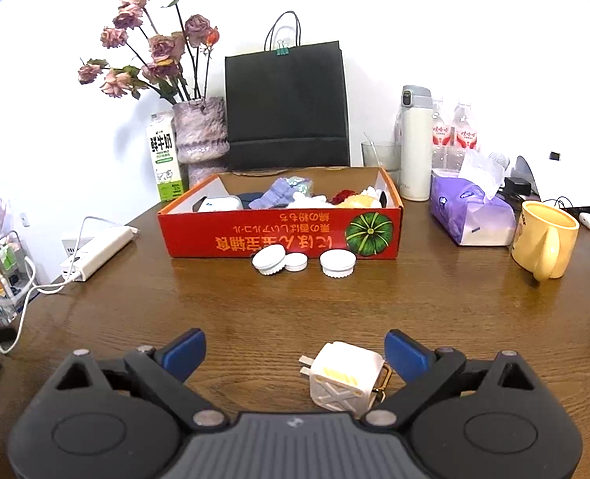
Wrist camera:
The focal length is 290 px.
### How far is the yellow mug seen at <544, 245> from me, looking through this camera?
About 24.6 cm.

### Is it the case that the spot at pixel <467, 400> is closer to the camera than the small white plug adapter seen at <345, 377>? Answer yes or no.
Yes.

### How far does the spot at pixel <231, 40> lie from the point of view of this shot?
About 58.1 cm.

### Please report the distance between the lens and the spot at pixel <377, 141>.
About 63.3 cm.

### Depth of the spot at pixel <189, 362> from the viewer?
About 10.7 cm.

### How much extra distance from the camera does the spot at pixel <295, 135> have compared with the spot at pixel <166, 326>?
About 29.4 cm.

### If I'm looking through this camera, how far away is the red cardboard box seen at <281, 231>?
About 35.8 cm.

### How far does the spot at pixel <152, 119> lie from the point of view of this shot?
About 63.6 cm.

